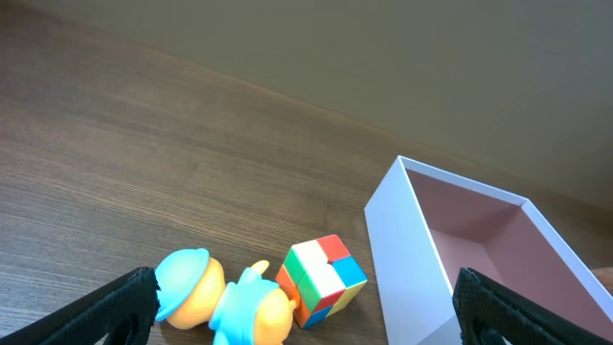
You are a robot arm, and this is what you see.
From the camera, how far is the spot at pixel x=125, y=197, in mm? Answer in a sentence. Seen from the camera, the spot at pixel x=125, y=197 lies at a depth of 295 millimeters.
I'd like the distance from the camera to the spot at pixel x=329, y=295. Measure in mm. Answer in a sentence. In camera coordinates, the spot at pixel x=329, y=295 has a depth of 231 millimeters.
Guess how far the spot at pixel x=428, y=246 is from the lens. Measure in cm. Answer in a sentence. In this image, the depth of the spot at pixel x=428, y=246 is roughly 25.3 centimeters.
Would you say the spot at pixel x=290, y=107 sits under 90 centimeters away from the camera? yes
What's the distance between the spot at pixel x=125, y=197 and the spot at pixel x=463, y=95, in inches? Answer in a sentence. The distance from the spot at pixel x=125, y=197 to the spot at pixel x=463, y=95 is 23.2 inches.
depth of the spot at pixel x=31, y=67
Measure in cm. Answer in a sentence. Measured from the camera, the spot at pixel x=31, y=67 is 40.2 centimeters away.
